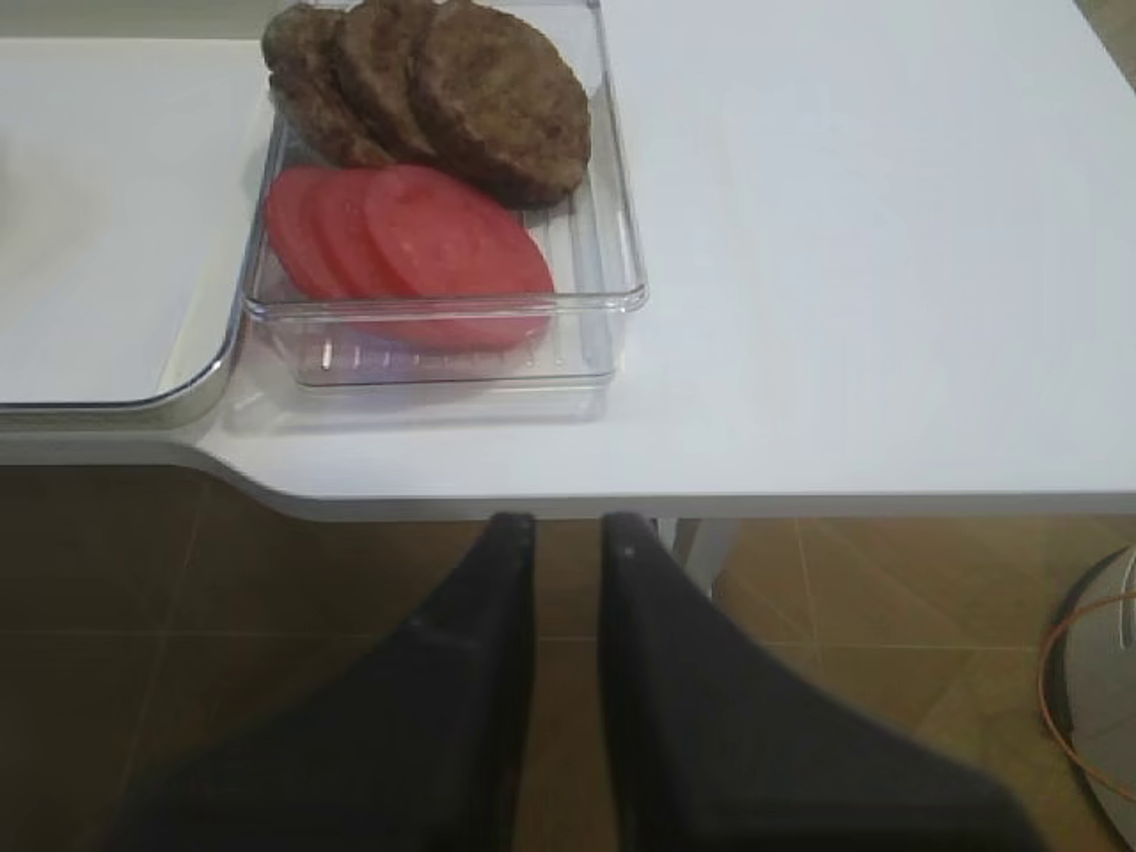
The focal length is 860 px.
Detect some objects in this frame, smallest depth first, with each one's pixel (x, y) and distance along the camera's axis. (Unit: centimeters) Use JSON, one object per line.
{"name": "red tomato slice", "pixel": [288, 222], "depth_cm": 29.6}
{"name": "red tomato slice", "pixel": [341, 231], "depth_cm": 29.9}
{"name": "red tomato slice", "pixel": [433, 235], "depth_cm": 32.1}
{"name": "brown burger patty", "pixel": [297, 43], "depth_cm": 33.8}
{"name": "brown burger patty", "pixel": [373, 48], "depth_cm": 34.7}
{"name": "brown burger patty", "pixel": [497, 102], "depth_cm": 36.1}
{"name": "clear plastic container", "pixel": [590, 244], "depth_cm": 37.1}
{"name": "white tray", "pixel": [130, 169], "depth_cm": 38.0}

